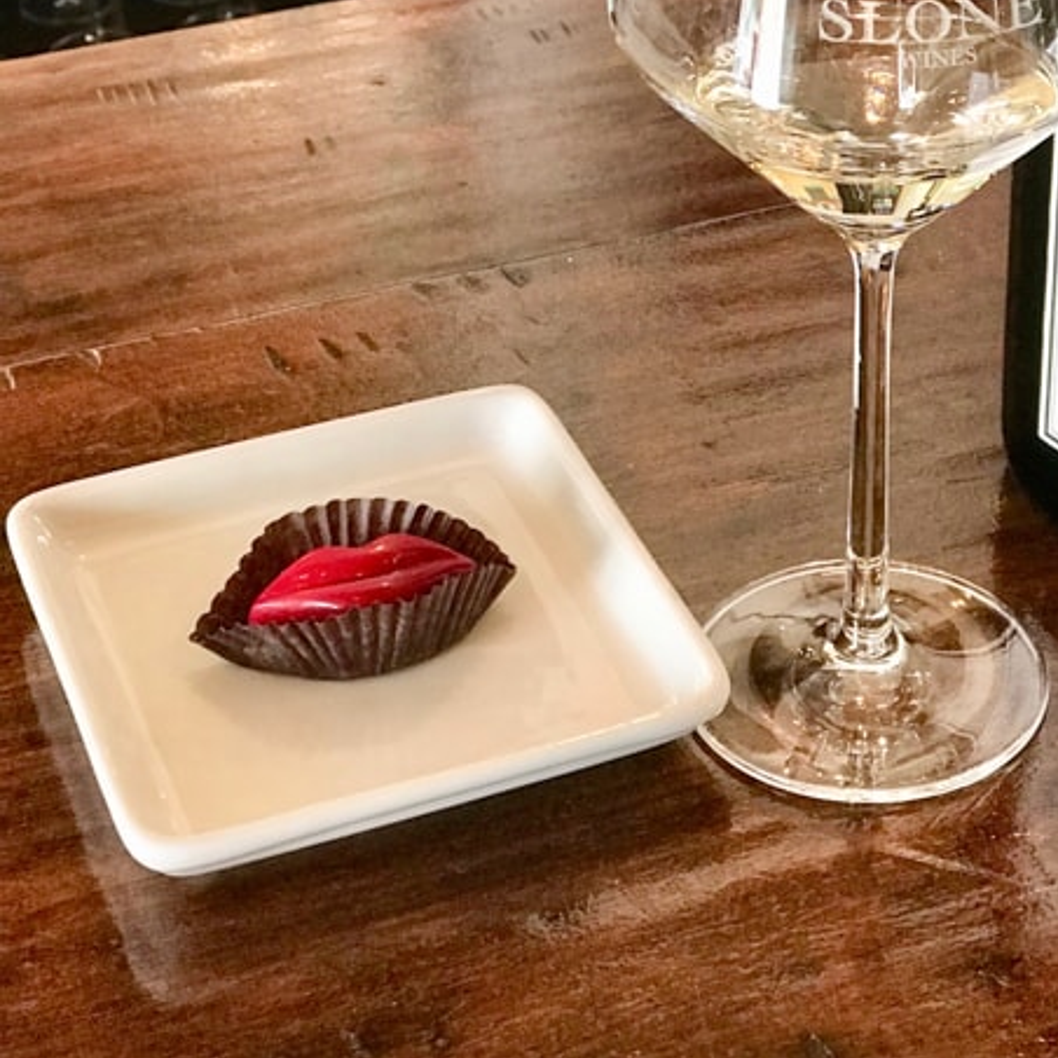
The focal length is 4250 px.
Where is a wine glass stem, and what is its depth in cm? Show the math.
Pixel: (871, 462)
Endpoints: (867, 658), (876, 242)
Apparent span = sqrt((876 - 867)^2 + (658 - 242)^2) = 416 px
True span ≈ 8.6 cm
Depth = focal length * true span / apparent span = 4250 * 8.6 / 416 = 87.9 cm
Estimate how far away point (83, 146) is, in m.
1.101
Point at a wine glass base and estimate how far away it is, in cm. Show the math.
Pixel: (871, 708)
Endpoints: (731, 684), (1045, 694)
Apparent span = sqrt((1045 - 731)^2 + (694 - 684)^2) = 314 px
True span ≈ 6.6 cm
Depth = focal length * true span / apparent span = 4250 * 6.6 / 314 = 89.3 cm
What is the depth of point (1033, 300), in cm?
91.9
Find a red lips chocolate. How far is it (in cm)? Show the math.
Pixel: (354, 591)
Endpoints: (193, 628), (506, 558)
Apparent span = sqrt((506 - 193)^2 + (628 - 558)^2) = 321 px
True span ≈ 6.7 cm
Depth = focal length * true span / apparent span = 4250 * 6.7 / 321 = 88.7 cm
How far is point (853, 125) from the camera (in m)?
0.831
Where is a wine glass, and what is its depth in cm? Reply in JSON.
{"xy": [881, 69], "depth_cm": 82.7}
